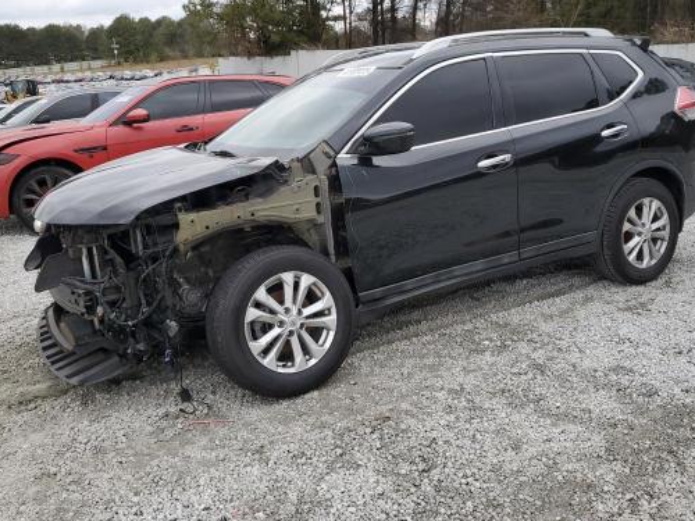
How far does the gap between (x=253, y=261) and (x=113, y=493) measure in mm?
1208

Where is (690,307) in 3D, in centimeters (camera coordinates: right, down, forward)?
(228, 32, 461)

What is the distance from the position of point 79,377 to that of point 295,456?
4.02 ft

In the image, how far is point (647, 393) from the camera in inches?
138

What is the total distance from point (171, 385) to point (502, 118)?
2526mm

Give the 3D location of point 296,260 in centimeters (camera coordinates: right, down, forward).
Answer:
(-26, 0, 355)

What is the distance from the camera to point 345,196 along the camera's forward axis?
3.81 meters

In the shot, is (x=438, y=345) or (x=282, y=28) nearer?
(x=438, y=345)

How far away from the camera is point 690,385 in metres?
3.56

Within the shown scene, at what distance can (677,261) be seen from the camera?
18.5 feet

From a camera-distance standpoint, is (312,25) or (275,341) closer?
(275,341)

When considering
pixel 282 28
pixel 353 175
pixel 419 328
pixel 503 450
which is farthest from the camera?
pixel 282 28

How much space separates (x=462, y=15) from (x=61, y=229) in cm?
3678

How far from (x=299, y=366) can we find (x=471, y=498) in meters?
1.18

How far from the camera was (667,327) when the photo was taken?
4311 mm

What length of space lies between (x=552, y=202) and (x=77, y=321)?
2.94 m

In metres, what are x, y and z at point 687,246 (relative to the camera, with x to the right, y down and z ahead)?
(3.00, -0.12, 6.08)

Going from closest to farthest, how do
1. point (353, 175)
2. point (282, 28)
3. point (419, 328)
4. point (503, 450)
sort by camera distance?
point (503, 450) → point (353, 175) → point (419, 328) → point (282, 28)

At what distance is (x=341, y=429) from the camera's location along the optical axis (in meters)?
3.36

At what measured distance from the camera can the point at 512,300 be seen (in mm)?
4941

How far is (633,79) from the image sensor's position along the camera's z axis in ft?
16.0

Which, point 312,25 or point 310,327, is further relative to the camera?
point 312,25

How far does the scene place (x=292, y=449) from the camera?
3.22 m
